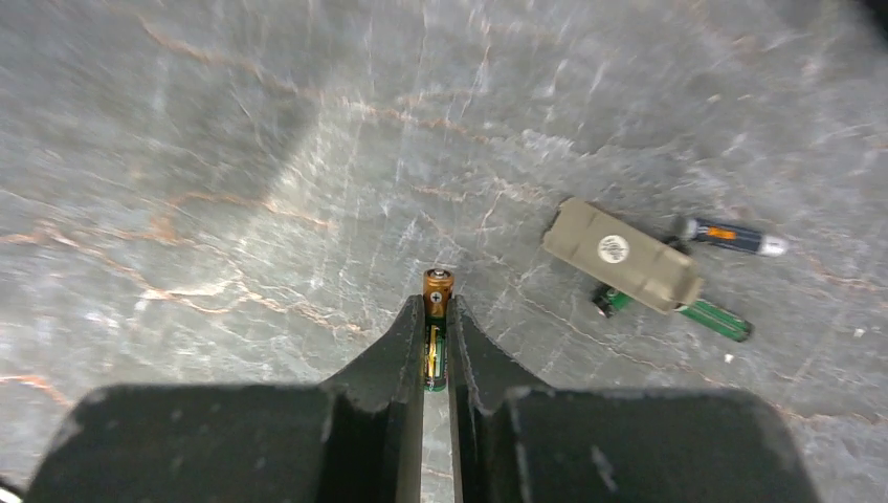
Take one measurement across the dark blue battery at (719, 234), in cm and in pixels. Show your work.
Actual span ≈ 4.4 cm
Endpoints: (674, 224), (787, 249)
Span in pixels = √((787 − 674)² + (249 − 224)²) = 116 px
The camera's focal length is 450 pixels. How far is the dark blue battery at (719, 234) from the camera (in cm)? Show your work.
Distance from the camera = focal length × actual span ÷ span in pixels = 450 × 4.4 ÷ 116 = 17.1 cm
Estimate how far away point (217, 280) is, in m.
0.186
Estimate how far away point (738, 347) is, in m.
0.195
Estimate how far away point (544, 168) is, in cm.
18.1
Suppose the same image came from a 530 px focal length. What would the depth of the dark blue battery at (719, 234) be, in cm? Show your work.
Distance from the camera = focal length × actual span ÷ span in pixels = 530 × 4.4 ÷ 116 = 20.1 cm
